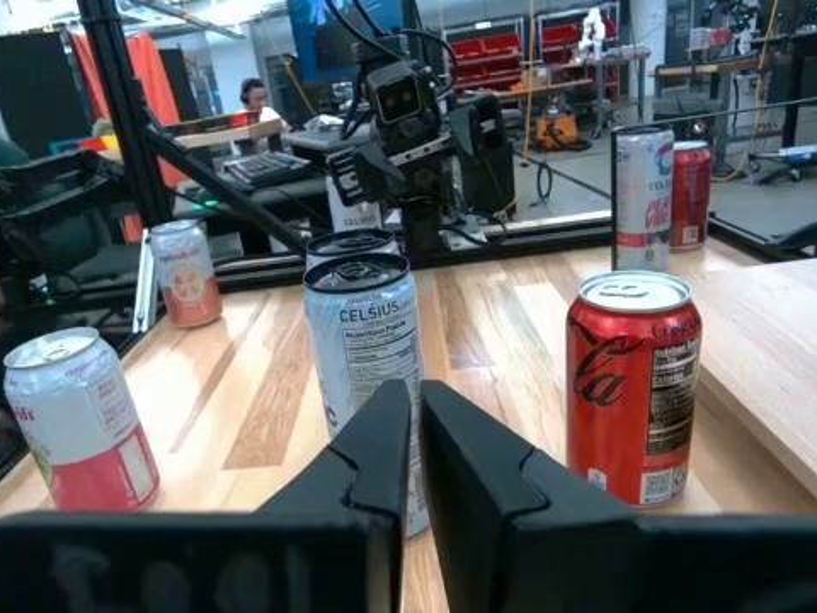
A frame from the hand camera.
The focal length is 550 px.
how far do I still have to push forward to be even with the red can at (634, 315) Approximately 155 millimetres
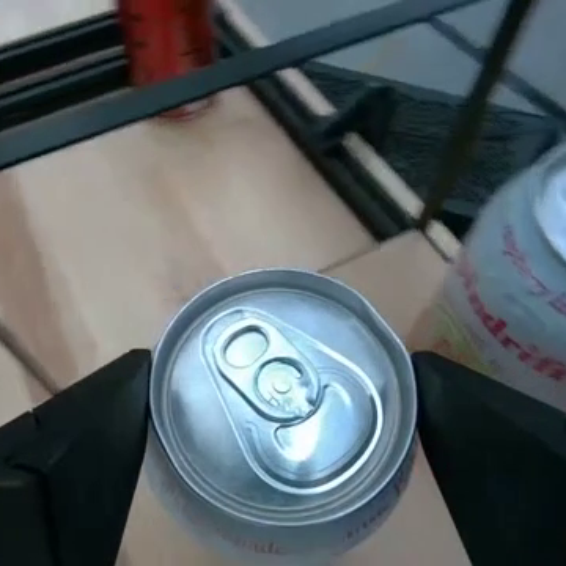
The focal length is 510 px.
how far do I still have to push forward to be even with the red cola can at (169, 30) Approximately 276 millimetres
